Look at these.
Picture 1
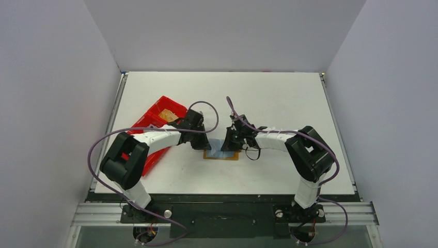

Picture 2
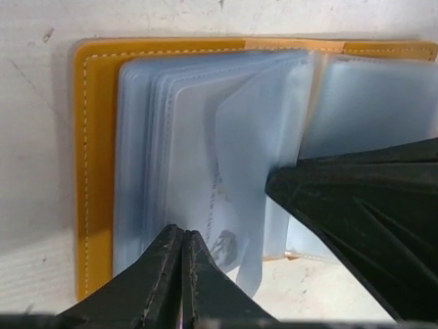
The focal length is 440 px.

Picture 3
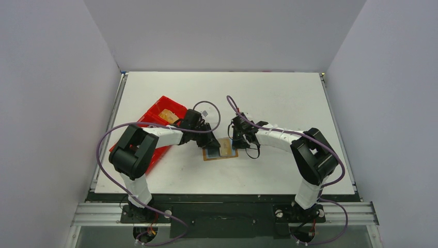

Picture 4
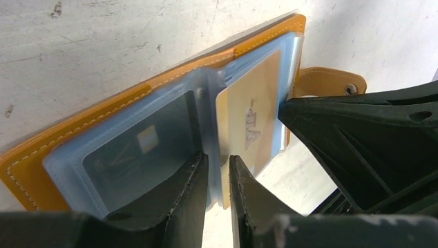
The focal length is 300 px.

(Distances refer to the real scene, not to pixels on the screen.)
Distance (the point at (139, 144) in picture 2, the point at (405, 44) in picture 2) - 12.5 centimeters
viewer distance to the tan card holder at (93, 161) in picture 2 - 14.4 centimeters
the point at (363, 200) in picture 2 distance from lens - 16.0 centimeters
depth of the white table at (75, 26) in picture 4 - 9.4 centimeters
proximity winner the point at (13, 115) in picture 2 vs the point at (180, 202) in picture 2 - the point at (13, 115) in picture 2
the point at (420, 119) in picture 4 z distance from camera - 13.3 centimeters
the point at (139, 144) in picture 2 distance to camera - 14.2 centimeters
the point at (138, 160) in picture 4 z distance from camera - 12.6 centimeters
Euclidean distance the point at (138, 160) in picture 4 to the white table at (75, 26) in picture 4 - 5.7 centimeters
